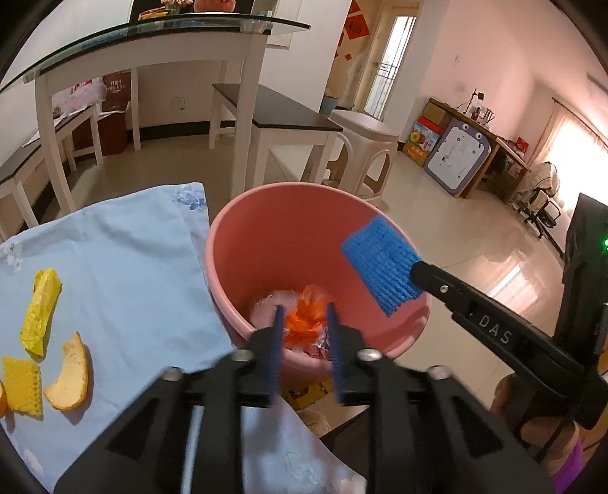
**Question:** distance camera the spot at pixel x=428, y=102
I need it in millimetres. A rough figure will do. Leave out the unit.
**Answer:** 1869

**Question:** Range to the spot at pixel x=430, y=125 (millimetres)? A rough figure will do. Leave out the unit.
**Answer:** 1910

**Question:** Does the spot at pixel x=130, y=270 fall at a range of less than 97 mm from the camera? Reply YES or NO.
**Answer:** NO

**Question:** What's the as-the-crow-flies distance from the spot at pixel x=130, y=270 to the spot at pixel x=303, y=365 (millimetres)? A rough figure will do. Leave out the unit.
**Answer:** 184

